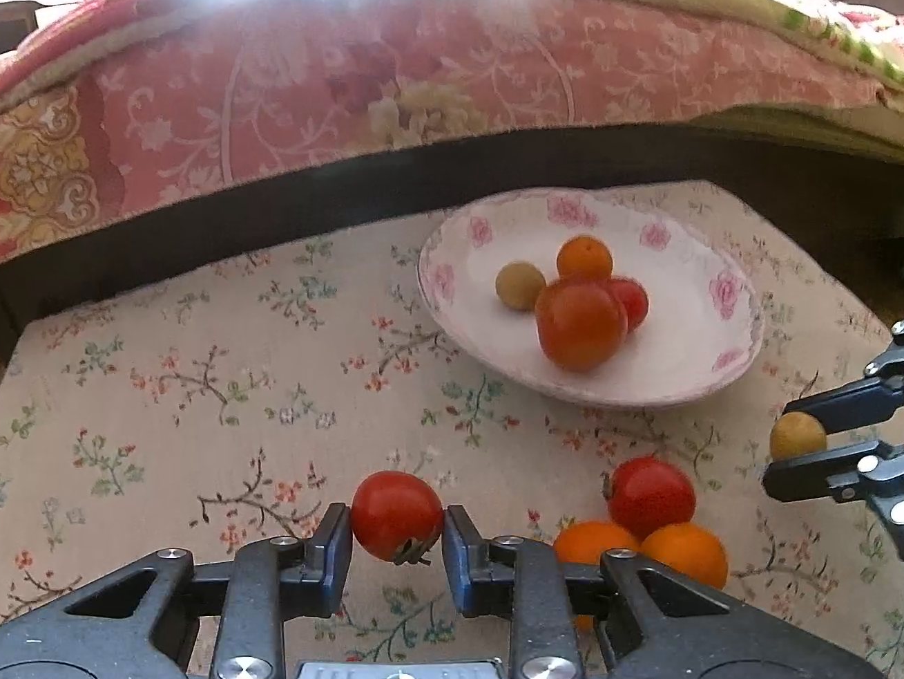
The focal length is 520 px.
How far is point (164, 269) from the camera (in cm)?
32.5
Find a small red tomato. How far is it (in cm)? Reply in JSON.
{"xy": [395, 510], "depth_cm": 14.4}
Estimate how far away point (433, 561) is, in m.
0.183
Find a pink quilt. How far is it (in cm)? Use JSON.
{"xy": [177, 92], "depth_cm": 26.9}
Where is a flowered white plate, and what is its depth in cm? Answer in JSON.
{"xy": [698, 339], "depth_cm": 23.9}
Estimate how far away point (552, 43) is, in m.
0.301
